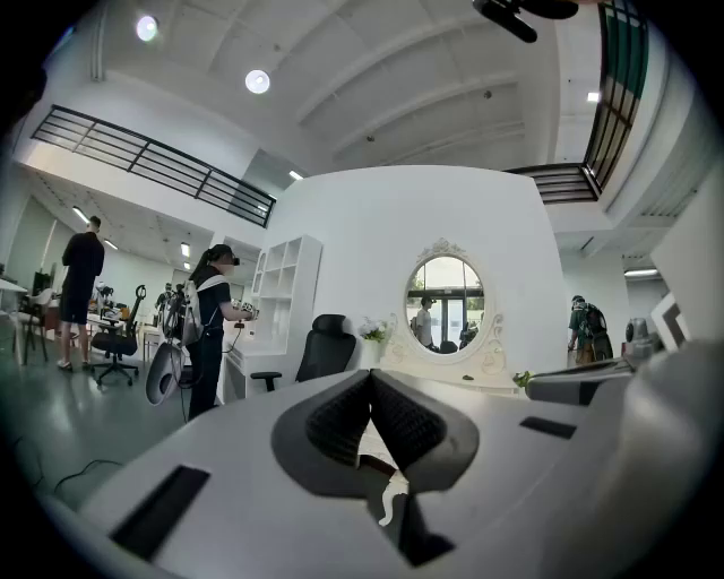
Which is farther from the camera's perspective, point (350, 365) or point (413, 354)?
point (350, 365)

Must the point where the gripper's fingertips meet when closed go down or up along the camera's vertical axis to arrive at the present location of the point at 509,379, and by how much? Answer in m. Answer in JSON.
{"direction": "down", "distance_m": 0.388}

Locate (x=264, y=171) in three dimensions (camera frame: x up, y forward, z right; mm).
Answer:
(2807, 3315, -2419)

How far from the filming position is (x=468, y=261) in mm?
858

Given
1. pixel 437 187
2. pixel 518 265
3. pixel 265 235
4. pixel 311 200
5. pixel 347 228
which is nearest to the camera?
pixel 518 265

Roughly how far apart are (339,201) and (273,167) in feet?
11.087

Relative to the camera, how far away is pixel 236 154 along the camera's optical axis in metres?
2.658

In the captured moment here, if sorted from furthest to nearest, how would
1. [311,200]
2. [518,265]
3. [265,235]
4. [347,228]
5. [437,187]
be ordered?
[265,235] > [311,200] > [347,228] > [437,187] > [518,265]

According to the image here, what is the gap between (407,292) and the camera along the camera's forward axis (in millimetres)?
1060

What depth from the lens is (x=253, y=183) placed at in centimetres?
313.5

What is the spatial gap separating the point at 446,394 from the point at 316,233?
6.544 feet

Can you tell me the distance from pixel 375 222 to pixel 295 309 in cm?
101.2

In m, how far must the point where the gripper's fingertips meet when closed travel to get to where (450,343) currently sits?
0.911

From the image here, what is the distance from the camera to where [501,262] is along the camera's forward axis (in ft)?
2.569

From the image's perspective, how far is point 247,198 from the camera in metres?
2.945

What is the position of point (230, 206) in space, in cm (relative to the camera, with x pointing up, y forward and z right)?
(158.4, 265.1, -261.7)

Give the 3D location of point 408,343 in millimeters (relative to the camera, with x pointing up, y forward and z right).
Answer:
(-325, 951, 258)

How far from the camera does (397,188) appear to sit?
1317 mm

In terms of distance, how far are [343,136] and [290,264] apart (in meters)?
4.200

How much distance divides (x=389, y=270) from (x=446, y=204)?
60.6cm

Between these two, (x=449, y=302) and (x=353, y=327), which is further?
(x=353, y=327)

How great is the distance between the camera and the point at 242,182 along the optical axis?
276.8 centimetres

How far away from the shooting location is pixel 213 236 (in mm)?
2341

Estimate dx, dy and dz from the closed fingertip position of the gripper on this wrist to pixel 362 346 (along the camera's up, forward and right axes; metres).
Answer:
(-0.352, 1.023, -0.021)

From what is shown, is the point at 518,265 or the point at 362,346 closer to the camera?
the point at 518,265

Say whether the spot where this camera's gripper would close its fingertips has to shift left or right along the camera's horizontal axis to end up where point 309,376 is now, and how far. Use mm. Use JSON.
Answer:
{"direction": "left", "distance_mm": 432}

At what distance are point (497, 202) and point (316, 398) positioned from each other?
128.4 cm
